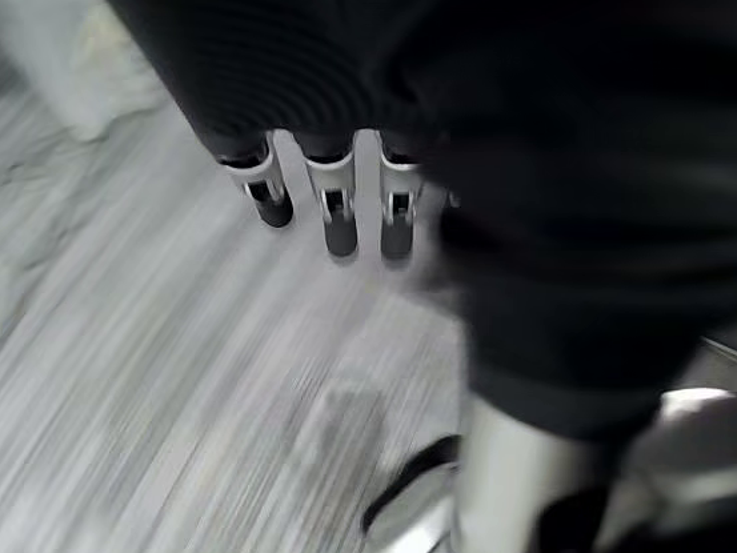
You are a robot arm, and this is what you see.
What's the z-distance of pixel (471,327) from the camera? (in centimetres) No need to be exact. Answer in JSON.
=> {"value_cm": 10}
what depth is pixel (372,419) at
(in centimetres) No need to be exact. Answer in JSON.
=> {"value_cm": 58}
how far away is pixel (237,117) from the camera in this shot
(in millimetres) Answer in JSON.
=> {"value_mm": 78}
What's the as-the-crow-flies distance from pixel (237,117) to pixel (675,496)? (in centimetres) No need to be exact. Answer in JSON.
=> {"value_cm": 23}
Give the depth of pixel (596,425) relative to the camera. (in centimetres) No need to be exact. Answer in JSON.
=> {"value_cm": 10}
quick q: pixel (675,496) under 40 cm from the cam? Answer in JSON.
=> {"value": true}
